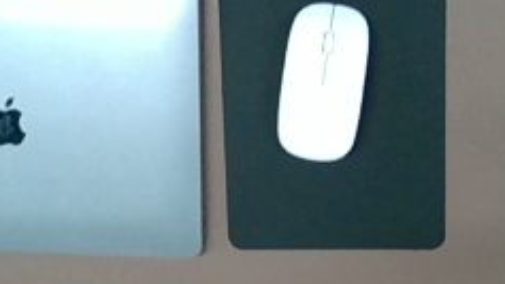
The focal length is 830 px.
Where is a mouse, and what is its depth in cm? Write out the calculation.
Position in the image: (329, 37)
Endpoints: (312, 161), (334, 2)
Size in the image = sqrt((334 - 312)**2 + (161 - 2)**2) = 161 px
Physical size ~ 11.6 cm
Depth = focal length * physical size / size in the image = 830 * 11.6 / 161 = 59.8 cm
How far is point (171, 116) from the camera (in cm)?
61.7
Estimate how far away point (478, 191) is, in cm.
61.5
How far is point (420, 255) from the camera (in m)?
0.628
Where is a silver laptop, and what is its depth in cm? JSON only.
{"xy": [7, 112], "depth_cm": 63.0}
